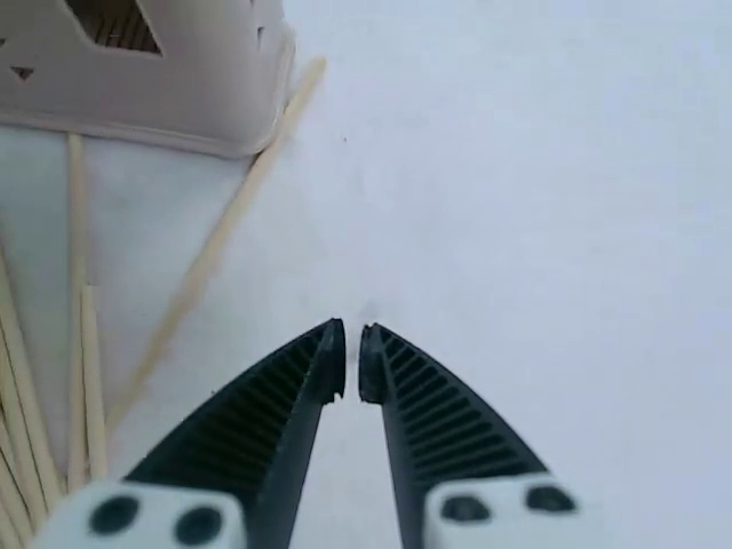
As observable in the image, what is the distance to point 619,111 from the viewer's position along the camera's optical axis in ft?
0.790

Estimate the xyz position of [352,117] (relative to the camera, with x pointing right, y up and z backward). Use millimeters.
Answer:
(-11, 71, -231)

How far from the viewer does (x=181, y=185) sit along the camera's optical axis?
0.720 ft

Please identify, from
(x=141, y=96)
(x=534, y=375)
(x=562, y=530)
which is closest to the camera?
(x=562, y=530)

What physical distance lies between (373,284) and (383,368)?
0.099 metres

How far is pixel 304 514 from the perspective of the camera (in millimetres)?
196

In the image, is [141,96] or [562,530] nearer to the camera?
[562,530]

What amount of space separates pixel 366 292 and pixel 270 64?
3.89 inches

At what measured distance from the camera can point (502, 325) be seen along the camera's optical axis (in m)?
0.216

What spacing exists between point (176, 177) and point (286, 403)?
149mm

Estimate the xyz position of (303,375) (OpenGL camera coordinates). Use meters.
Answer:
(-0.016, -0.022, -0.114)

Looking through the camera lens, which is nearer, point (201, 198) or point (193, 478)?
point (193, 478)

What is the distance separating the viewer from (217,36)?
0.505ft

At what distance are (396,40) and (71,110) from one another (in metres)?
0.141

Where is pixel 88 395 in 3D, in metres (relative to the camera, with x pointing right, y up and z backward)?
(-0.111, -0.046, -0.199)

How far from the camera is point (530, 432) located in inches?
8.19

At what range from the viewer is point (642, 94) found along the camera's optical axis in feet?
0.799

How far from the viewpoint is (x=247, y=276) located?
0.700 feet

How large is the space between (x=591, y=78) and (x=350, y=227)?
13.5 cm

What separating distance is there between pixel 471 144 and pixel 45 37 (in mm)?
163

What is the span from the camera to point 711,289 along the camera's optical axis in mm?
225

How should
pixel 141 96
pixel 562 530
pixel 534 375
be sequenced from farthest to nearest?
pixel 534 375 > pixel 141 96 > pixel 562 530

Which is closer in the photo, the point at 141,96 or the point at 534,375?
the point at 141,96
